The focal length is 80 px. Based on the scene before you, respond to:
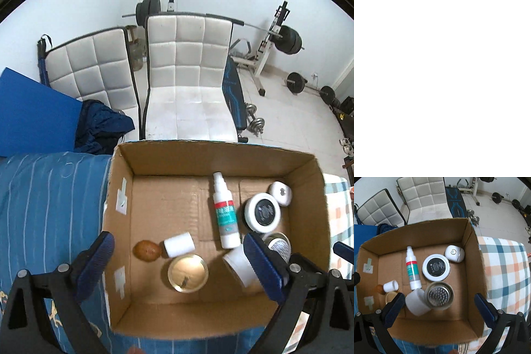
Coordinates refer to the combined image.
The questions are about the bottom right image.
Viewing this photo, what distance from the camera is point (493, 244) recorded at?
9.70 inches

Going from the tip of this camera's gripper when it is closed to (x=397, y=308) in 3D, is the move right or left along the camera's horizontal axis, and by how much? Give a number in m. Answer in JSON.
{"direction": "left", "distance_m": 0.048}

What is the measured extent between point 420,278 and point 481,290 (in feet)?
0.561

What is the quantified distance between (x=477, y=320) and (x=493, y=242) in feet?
0.825

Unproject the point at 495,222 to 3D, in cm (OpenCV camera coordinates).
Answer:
(90.4, -74.3, 108.7)

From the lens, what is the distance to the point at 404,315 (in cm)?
21.8

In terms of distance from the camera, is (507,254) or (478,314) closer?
(478,314)

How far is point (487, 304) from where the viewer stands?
0.250 ft

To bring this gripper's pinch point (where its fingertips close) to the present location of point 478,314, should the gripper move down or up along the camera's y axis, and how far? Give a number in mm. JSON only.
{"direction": "down", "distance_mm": 57}

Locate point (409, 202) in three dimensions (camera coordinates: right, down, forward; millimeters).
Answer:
(-305, -616, 591)

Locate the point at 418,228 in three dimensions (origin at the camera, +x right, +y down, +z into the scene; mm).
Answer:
(-55, -85, 172)

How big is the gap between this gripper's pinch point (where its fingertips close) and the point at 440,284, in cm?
5.6

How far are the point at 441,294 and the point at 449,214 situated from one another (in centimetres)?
70.6

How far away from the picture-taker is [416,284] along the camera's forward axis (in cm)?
21.3

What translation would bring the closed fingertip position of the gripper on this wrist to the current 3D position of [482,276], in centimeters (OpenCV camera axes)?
(7.4, -2.4, 0.8)

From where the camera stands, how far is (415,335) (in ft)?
0.430

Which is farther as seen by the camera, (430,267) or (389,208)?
(389,208)

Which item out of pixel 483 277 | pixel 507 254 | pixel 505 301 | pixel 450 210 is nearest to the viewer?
pixel 483 277

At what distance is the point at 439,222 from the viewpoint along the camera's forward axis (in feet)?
0.533

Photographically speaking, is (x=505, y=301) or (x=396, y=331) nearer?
(x=396, y=331)

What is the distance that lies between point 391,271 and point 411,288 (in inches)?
4.13

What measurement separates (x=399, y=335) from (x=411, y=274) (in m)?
0.165

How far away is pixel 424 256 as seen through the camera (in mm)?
250

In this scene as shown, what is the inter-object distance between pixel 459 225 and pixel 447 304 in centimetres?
18.0

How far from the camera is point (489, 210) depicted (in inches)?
45.34

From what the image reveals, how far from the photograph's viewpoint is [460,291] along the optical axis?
225mm

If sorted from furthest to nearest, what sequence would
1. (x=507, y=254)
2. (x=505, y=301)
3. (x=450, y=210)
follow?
1. (x=450, y=210)
2. (x=507, y=254)
3. (x=505, y=301)
